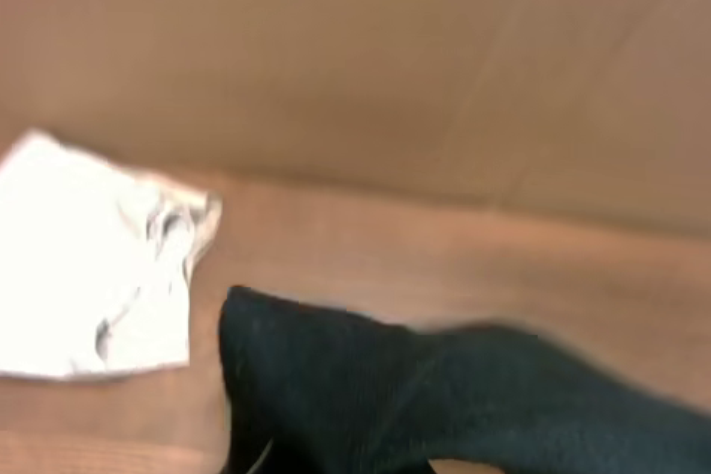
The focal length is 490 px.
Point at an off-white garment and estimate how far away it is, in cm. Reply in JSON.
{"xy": [64, 275], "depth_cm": 55.8}
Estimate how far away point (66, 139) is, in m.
0.678
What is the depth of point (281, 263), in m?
0.660
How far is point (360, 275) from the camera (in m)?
0.671
